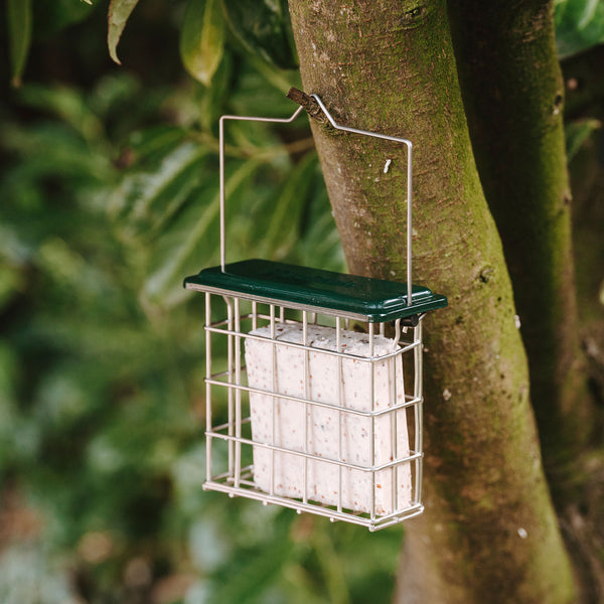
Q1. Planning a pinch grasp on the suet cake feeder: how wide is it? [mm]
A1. Probably around 137 millimetres.

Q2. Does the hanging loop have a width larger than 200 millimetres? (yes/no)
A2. No.

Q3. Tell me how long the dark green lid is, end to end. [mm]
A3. It comes to about 153 millimetres.

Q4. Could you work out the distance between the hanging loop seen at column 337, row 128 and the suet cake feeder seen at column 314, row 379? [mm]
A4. My estimate is 156 millimetres.

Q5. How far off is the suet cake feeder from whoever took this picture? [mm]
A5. I'd say 728 millimetres.

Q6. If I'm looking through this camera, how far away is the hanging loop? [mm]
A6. The camera is 686 millimetres from the hanging loop.

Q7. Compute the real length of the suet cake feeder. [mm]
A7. Looks like 257 millimetres.

